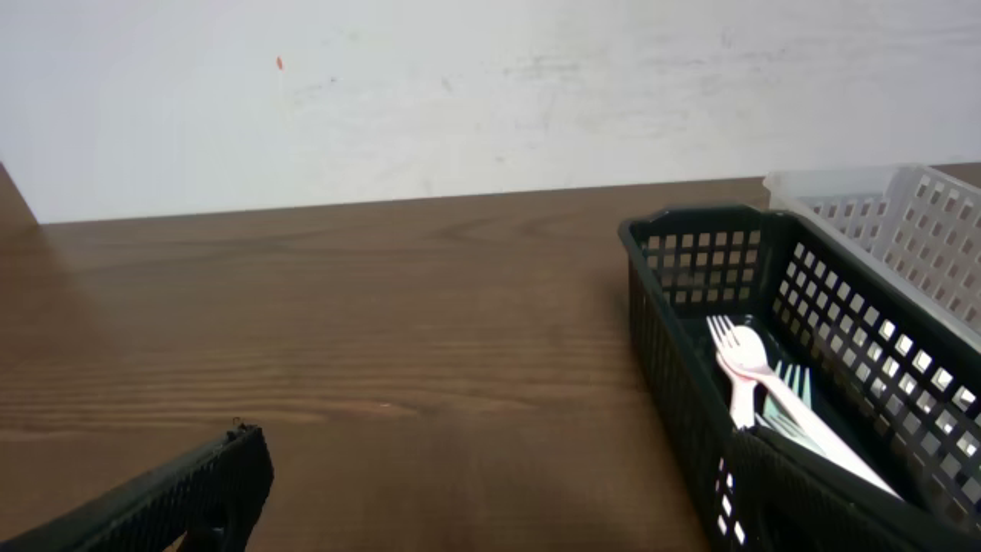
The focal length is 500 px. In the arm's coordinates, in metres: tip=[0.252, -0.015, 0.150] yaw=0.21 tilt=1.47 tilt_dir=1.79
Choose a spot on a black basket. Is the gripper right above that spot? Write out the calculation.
Black basket: at (738, 261)
Going straight down, the gripper lands: below the image
Offset right in the image ≈ 0.172 m
Offset up in the image ≈ 0.249 m
Image right, in the arm's axes = (cos(yaw), sin(yaw)) = (cos(0.21), sin(0.21)) = (0.978, 0.208)
Image up, in the arm's axes = (-sin(yaw), cos(yaw)) = (-0.208, 0.978)
Move = offset right × image right + offset up × image up = 0.172 × (0.978, 0.208) + 0.249 × (-0.208, 0.978) = (0.116, 0.279) m
Target = tip + move = (0.252, -0.015) + (0.116, 0.279) = (0.368, 0.264) m
Length of the move = √(0.116² + 0.279²) = 0.302 m
Lined up (within 0.02 m)? 0.302 ≥ 0.02, so no
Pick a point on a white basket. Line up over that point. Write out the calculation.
White basket: at (900, 212)
Going straight down, the gripper lands: below the image
Offset right in the image ≈ 0.316 m
Offset up in the image ≈ 0.296 m
Image right, in the arm's axes = (cos(yaw), sin(yaw)) = (cos(0.21), sin(0.21)) = (0.978, 0.208)
Image up, in the arm's axes = (-sin(yaw), cos(yaw)) = (-0.208, 0.978)
Move = offset right × image right + offset up × image up = 0.316 × (0.978, 0.208) + 0.296 × (-0.208, 0.978) = (0.247, 0.355) m
Target = tip + move = (0.252, -0.015) + (0.247, 0.355) = (0.499, 0.340) m
Length of the move = √(0.247² + 0.355²) = 0.432 m
Lined up already (within 0.02 m)? 0.432 ≥ 0.02, so no
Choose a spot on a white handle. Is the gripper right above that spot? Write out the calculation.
White handle: at (822, 436)
Going straight down, the gripper lands: below the image
Offset right in the image ≈ 0.176 m
Offset up in the image ≈ 0.124 m
Image right, in the arm's axes = (cos(yaw), sin(yaw)) = (cos(0.21), sin(0.21)) = (0.978, 0.208)
Image up, in the arm's axes = (-sin(yaw), cos(yaw)) = (-0.208, 0.978)
Move = offset right × image right + offset up × image up = 0.176 × (0.978, 0.208) + 0.124 × (-0.208, 0.978) = (0.146, 0.158) m
Target = tip + move = (0.252, -0.015) + (0.146, 0.158) = (0.398, 0.143) m
Length of the move = √(0.146² + 0.158²) = 0.215 m
Lined up (within 0.02 m)? 0.215 ≥ 0.02, so no
